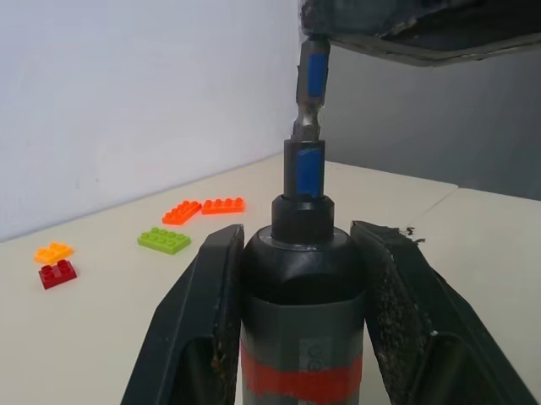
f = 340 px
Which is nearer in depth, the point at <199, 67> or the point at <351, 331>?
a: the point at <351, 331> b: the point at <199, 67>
a
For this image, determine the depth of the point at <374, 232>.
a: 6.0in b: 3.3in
b
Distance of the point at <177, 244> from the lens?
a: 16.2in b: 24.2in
a
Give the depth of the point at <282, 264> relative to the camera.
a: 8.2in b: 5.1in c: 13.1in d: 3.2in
d
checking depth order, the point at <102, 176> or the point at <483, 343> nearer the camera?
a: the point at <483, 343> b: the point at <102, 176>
a
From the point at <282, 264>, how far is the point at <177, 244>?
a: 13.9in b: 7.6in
a
